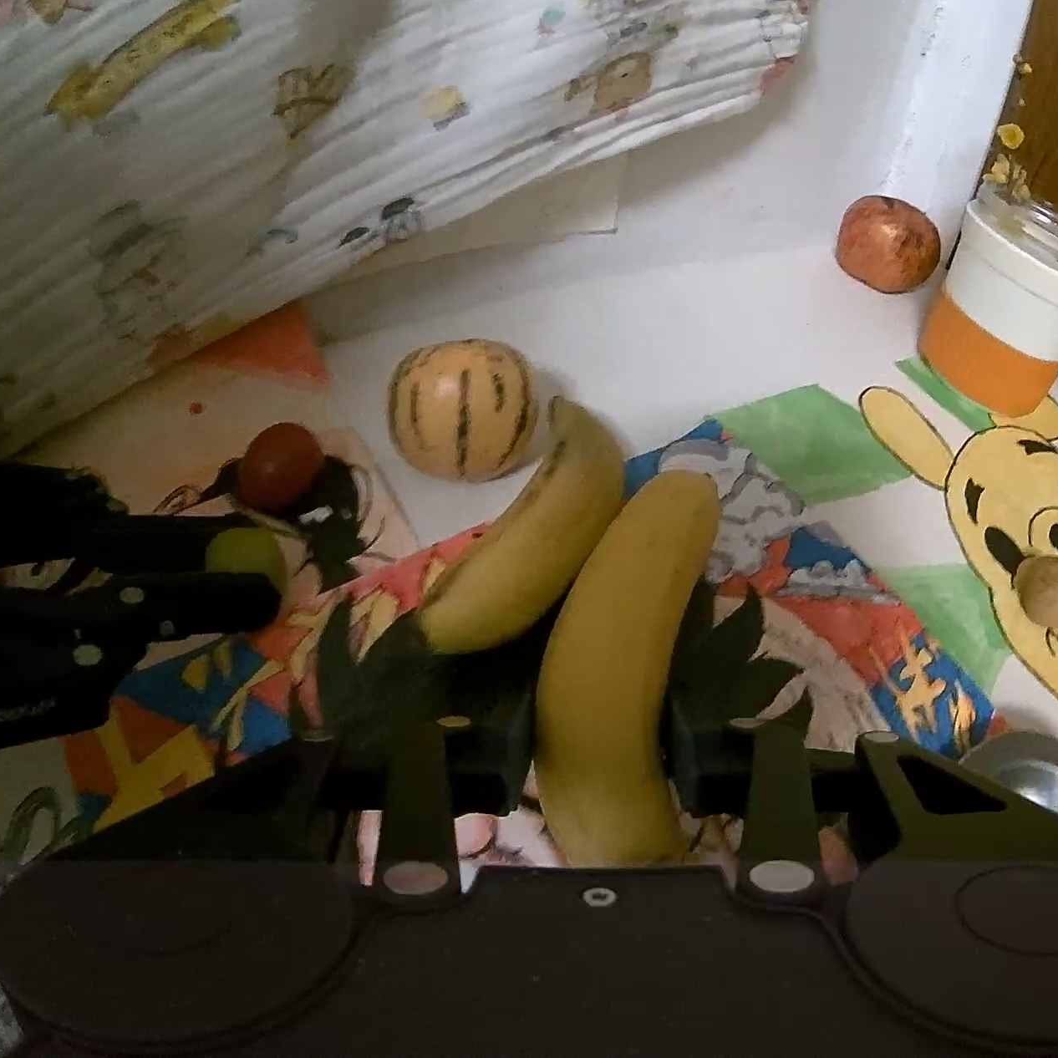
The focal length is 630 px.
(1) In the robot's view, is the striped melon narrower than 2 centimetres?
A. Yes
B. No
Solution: B
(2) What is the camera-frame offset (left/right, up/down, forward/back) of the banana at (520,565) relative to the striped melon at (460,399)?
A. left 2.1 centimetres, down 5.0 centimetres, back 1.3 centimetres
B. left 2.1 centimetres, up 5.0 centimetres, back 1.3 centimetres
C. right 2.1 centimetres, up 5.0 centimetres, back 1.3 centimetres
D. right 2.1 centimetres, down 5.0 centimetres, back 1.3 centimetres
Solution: D
